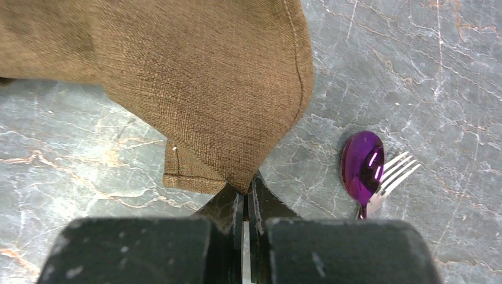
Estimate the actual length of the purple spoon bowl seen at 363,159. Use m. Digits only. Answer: 0.055
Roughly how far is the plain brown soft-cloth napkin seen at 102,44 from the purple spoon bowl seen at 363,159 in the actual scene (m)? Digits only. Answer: 0.182
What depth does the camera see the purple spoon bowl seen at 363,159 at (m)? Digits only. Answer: 0.189
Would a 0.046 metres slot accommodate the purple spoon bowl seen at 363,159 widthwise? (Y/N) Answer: Y
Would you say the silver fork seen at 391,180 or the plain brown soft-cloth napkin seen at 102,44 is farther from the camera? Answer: silver fork
